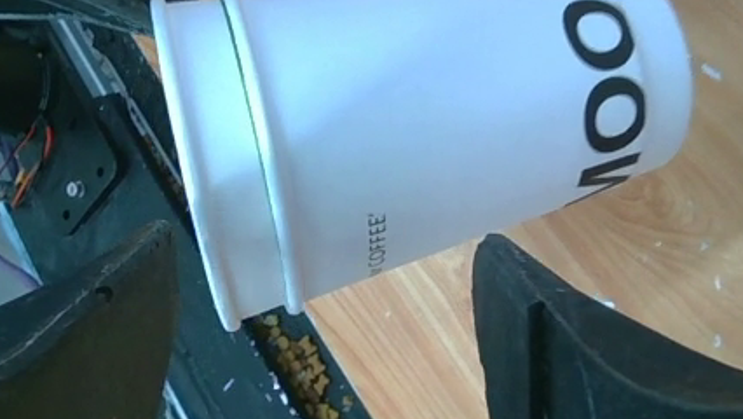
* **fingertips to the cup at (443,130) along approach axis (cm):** 2.9
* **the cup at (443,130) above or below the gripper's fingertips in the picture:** above
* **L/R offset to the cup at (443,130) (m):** right by 0.026
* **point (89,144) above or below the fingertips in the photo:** above
